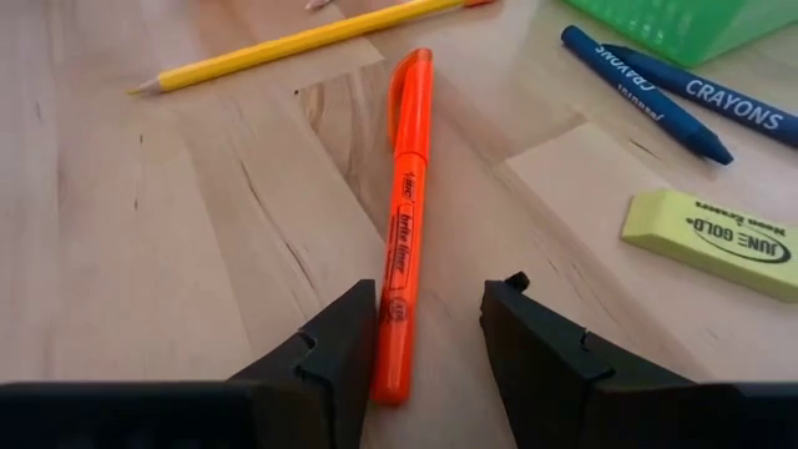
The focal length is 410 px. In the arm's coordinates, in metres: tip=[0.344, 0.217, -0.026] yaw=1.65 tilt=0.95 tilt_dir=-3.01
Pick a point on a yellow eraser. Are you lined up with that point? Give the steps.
Yellow eraser: at (708, 243)
Spot straight below the gripper: (438, 295)
Error right in the picture ≈ 0.073 m
Error up in the picture ≈ 0.010 m
Picture right, in the arm's axes = (cos(yaw), sin(yaw)) = (cos(1.65), sin(1.65)) = (-0.079, 0.997)
Picture up, in the arm's axes = (-sin(yaw), cos(yaw)) = (-0.997, -0.079)
Move = error right × picture right + error up × picture up = 0.073 × (-0.079, 0.997) + 0.010 × (-0.997, -0.079) = (-0.016, 0.072) m
New position = tip + move = (0.344, 0.217) + (-0.016, 0.072) = (0.328, 0.289) m
Distance to move = √((-0.016)² + 0.072²) = 0.074 m
Lined up (within 0.02 m)? 0.074 ≥ 0.02, so no
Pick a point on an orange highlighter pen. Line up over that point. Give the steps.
Orange highlighter pen: at (405, 213)
Spot straight below the gripper: (438, 295)
Error right in the picture ≈ -0.008 m
Error up in the picture ≈ 0.019 m
Picture right, in the arm's axes = (cos(yaw), sin(yaw)) = (cos(1.65), sin(1.65)) = (-0.079, 0.997)
Picture up, in the arm's axes = (-sin(yaw), cos(yaw)) = (-0.997, -0.079)
Move = error right × picture right + error up × picture up = -0.008 × (-0.079, 0.997) + 0.019 × (-0.997, -0.079) = (-0.018, -0.009) m
New position = tip + move = (0.344, 0.217) + (-0.018, -0.009) = (0.326, 0.208) m
Distance to move = √((-0.018)² + (-0.009)²) = 0.02012 m
Lined up already (within 0.02 m)? 0.02012 ≥ 0.02, so no
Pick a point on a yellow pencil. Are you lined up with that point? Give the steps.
Yellow pencil: at (287, 46)
Spot straight below the gripper: (438, 295)
Error right in the picture ≈ -0.056 m
Error up in the picture ≈ 0.106 m
Picture right, in the arm's axes = (cos(yaw), sin(yaw)) = (cos(1.65), sin(1.65)) = (-0.079, 0.997)
Picture up, in the arm's axes = (-sin(yaw), cos(yaw)) = (-0.997, -0.079)
Move = error right × picture right + error up × picture up = -0.056 × (-0.079, 0.997) + 0.106 × (-0.997, -0.079) = (-0.101, -0.064) m
New position = tip + move = (0.344, 0.217) + (-0.101, -0.064) = (0.243, 0.153) m
Distance to move = √((-0.101)² + (-0.064)²) = 0.120 m
Lined up (within 0.02 m)? 0.120 ≥ 0.02, so no
